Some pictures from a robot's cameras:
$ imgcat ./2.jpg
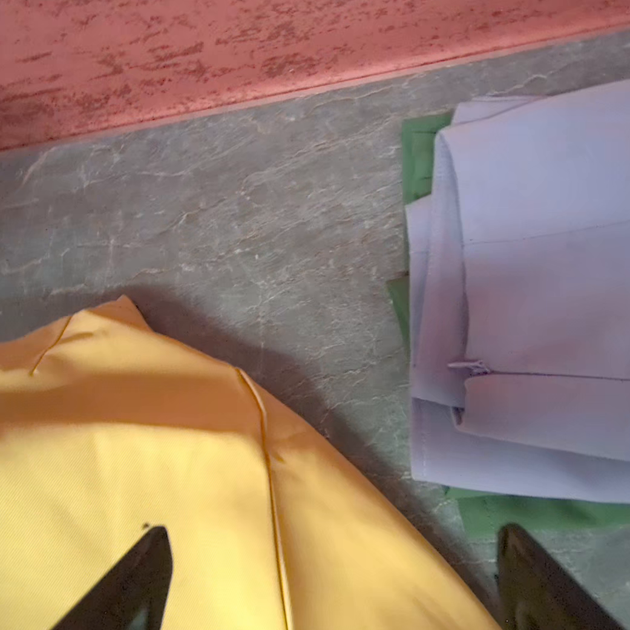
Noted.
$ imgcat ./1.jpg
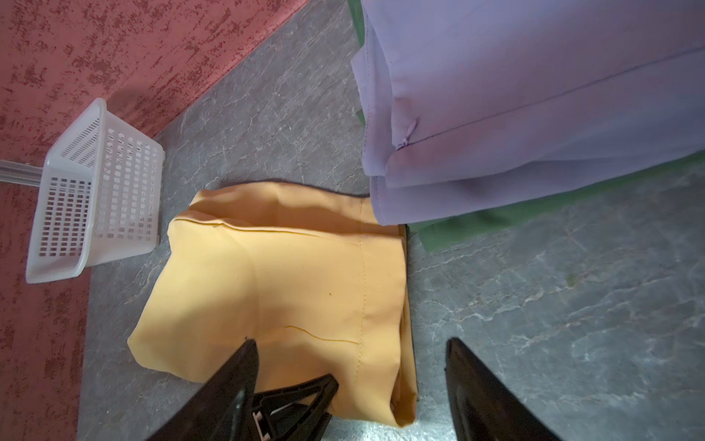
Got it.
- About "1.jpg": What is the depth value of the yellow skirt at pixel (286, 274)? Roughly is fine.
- 264 mm
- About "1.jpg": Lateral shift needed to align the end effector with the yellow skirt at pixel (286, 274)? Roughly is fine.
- left 68 mm
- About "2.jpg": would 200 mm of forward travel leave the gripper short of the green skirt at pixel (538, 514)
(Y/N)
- N
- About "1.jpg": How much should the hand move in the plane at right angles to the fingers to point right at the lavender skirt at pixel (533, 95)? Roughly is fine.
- right 97 mm; up 83 mm
